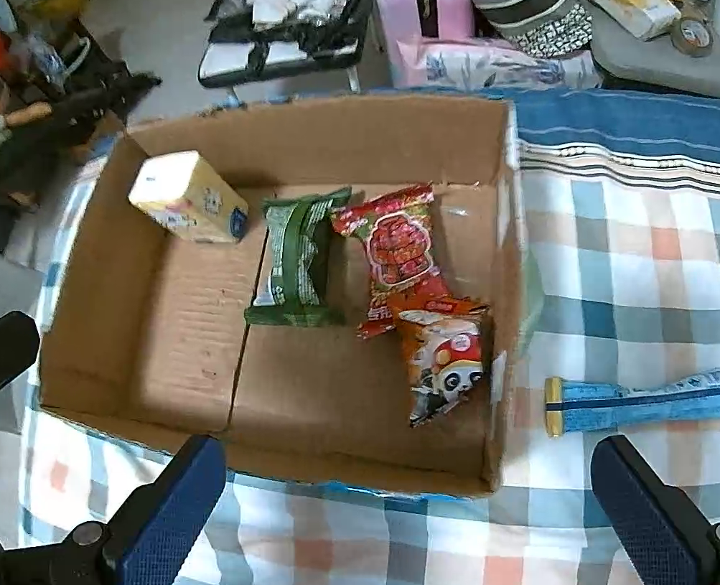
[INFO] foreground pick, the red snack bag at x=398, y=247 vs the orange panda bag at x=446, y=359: orange panda bag
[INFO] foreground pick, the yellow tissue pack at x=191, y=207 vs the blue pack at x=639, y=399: blue pack
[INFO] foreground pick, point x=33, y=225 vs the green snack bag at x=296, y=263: green snack bag at x=296, y=263
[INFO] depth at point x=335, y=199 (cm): 35.9
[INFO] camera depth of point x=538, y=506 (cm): 27.1
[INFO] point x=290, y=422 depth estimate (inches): 13.1
